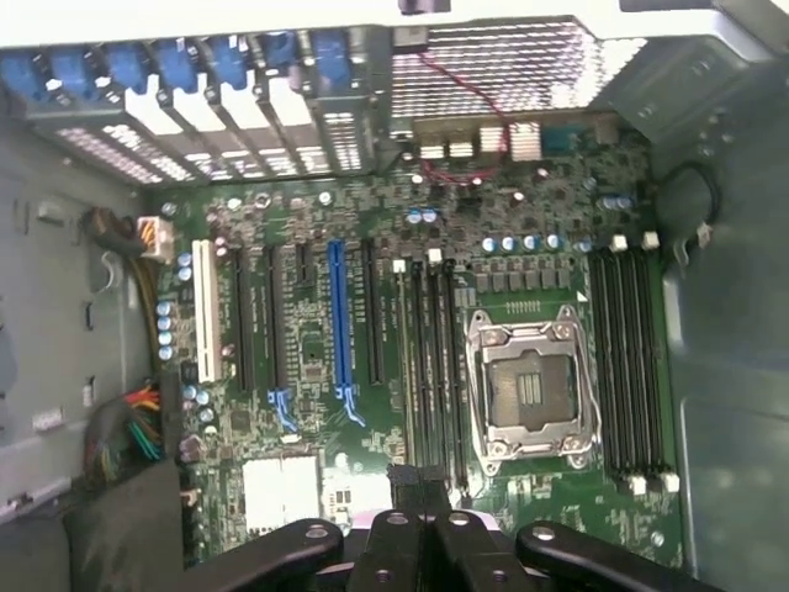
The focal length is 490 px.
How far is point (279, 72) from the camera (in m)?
0.201
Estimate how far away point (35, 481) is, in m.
0.204
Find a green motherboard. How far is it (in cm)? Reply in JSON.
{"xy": [354, 283], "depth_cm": 30.8}
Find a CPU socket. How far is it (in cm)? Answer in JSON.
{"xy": [533, 403], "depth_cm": 30.3}
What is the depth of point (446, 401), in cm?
30.4
